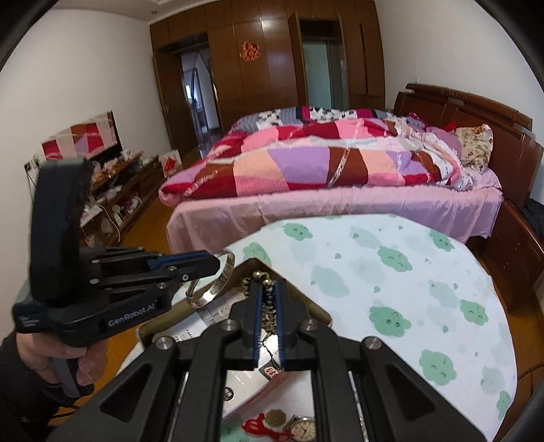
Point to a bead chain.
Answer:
[269, 306]

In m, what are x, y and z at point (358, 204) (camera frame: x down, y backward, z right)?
(-0.110, -0.779, 0.374)

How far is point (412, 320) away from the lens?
0.725 ft

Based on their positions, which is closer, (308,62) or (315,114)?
(315,114)

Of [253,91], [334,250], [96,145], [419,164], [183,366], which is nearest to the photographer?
[183,366]

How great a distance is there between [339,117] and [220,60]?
206.3 cm

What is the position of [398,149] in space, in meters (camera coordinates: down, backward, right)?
(-0.435, -0.872, 0.699)

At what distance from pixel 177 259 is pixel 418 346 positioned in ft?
1.011

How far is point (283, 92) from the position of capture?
2.609 meters

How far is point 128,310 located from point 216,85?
132.91 inches

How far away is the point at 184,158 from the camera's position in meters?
3.279

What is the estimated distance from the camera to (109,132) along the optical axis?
1494mm

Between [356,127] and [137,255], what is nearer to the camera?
[137,255]

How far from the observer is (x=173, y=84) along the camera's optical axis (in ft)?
8.825

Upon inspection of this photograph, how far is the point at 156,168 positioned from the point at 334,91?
10.294 ft

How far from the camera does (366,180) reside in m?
0.796

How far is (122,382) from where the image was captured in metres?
0.043

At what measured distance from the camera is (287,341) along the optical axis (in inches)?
2.86
